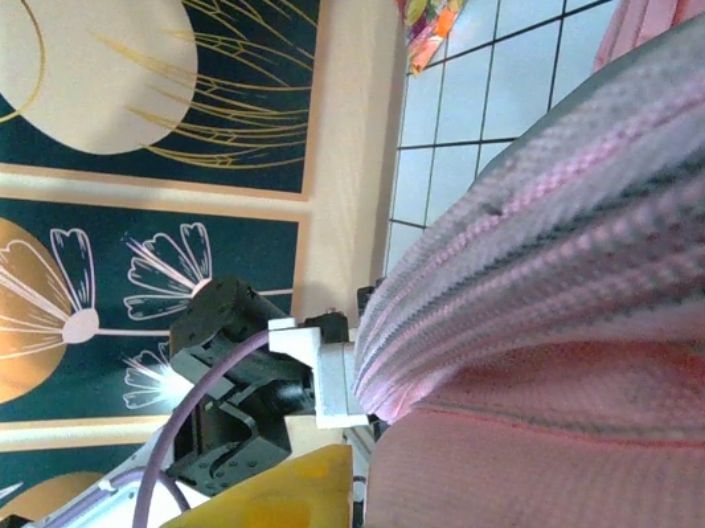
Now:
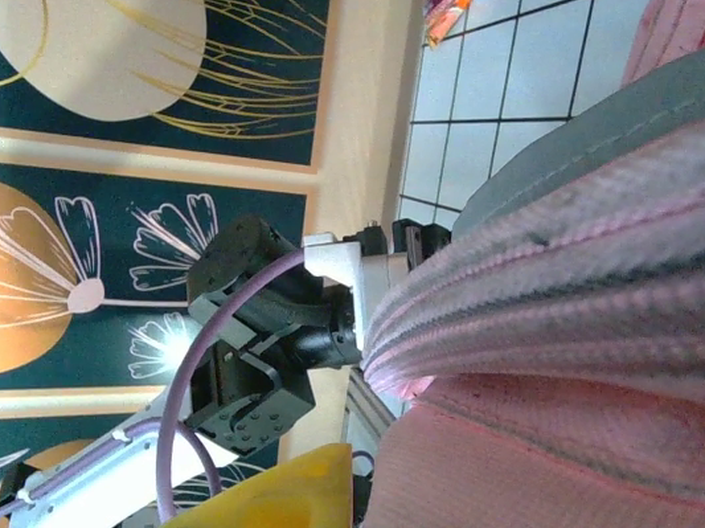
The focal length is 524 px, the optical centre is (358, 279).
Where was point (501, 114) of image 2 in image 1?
[482, 136]
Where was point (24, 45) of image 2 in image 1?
[21, 85]
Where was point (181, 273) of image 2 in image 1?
[176, 302]
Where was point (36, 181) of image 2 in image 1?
[31, 214]
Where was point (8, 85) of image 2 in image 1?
[5, 122]
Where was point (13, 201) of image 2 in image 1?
[9, 234]
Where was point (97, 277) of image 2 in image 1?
[91, 307]
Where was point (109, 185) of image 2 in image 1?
[103, 217]
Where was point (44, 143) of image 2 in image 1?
[40, 177]
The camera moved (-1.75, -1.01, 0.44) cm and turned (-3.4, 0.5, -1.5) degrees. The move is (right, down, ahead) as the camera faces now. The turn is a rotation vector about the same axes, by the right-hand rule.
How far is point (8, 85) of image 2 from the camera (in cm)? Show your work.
In image 1: (5, 122)
Lens distortion: small
Corrected for the turn = (5, 122) rotated by (3.4, -0.5, 1.5) degrees = (-4, 77)
Shift in x = -4 - 8 = -12 px
Pixels from centre = -4 - 358 = -362 px
Depth = (focal length * move right - pixels from centre * move ahead) / shift = (524 * (-1.75) - (-362) * 0.44) / (-12) = (-917 - (-159.28)) / (-12) = -757.72 / (-12) = 63.1 cm
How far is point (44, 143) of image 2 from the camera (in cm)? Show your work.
In image 1: (40, 177)
Lens distortion: small
Corrected for the turn = (40, 177) rotated by (3.4, -0.5, 1.5) degrees = (32, 135)
Shift in x = 32 - 44 = -12 px
Pixels from centre = 32 - 358 = -326 px
Depth = (focal length * move right - pixels from centre * move ahead) / shift = (524 * (-1.75) - (-326) * 0.44) / (-12) = (-917 - (-143.44)) / (-12) = -773.56 / (-12) = 64.5 cm
